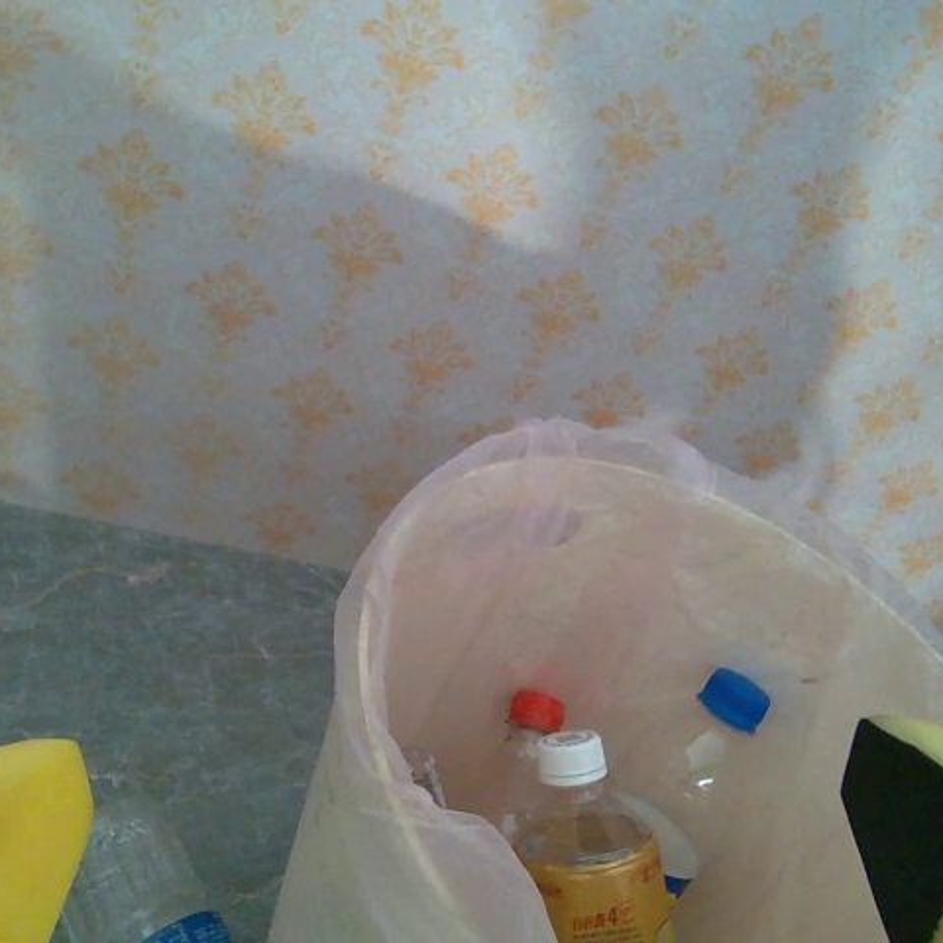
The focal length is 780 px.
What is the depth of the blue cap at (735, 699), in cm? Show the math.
Real size ~ 2.3 cm
Edge pixels: (723, 719), (748, 679)
Size in the image = sqrt((748 - 723)**2 + (719 - 679)**2) = 47 px
Depth = focal length * real size / size in the image = 780 * 2.3 / 47 = 38.2 cm
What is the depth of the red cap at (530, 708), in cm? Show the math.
Real size ~ 3.0 cm
Edge pixels: (511, 702), (563, 719)
Size in the image = sqrt((563 - 511)**2 + (719 - 702)**2) = 55 px
Depth = focal length * real size / size in the image = 780 * 3.0 / 55 = 42.5 cm
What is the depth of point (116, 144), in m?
0.456
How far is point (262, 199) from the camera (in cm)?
48.1
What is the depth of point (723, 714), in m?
0.370
